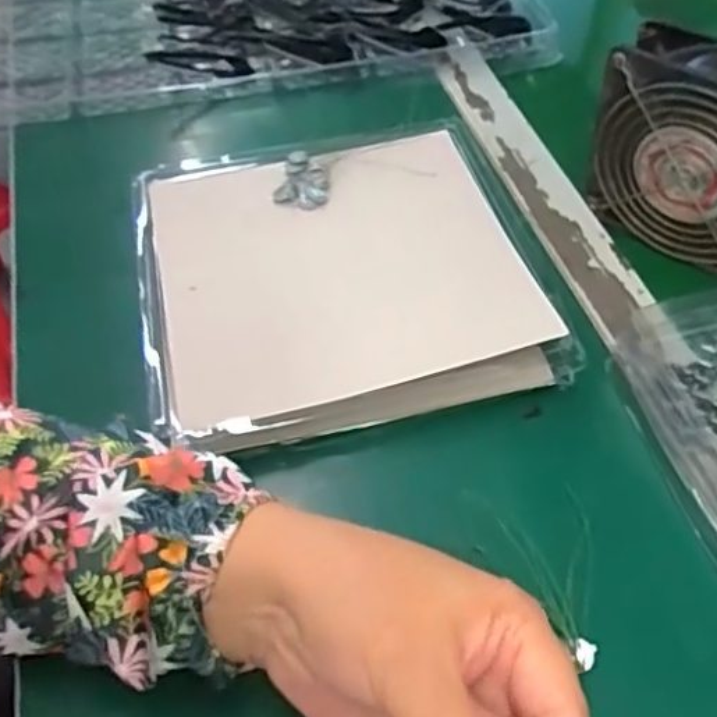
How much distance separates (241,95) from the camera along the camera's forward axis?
0.579 m

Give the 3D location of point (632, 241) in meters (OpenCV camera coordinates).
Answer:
(0.176, -0.075, 0.489)

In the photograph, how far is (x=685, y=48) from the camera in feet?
1.376

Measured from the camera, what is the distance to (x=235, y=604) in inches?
10.43

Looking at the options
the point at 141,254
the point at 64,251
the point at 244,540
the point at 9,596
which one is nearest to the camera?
the point at 244,540

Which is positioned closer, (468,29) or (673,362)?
(673,362)

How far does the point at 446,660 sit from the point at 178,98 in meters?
0.465

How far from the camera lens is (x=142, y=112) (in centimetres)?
57.0

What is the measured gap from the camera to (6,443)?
12.31 inches

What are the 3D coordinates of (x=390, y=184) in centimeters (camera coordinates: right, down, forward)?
(2.1, -10.5, 47.2)

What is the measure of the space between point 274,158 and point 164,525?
297mm

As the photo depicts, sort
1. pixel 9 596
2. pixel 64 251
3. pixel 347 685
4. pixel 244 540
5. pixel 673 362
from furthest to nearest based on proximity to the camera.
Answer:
pixel 64 251, pixel 673 362, pixel 9 596, pixel 244 540, pixel 347 685

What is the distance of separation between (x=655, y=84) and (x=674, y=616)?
0.271 meters

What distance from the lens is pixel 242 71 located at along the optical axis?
23.26 inches

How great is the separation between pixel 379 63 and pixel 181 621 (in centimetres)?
44.6

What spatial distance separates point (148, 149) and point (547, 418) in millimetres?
350

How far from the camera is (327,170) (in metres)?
0.477

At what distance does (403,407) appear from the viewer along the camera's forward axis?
381 mm

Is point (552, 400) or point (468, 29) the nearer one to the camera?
point (552, 400)

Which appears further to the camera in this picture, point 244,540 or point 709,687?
point 709,687

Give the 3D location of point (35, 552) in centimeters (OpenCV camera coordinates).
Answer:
(-11.0, 6.6, 28.6)

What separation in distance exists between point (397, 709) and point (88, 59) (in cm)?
55.0

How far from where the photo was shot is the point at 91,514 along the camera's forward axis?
0.908 feet
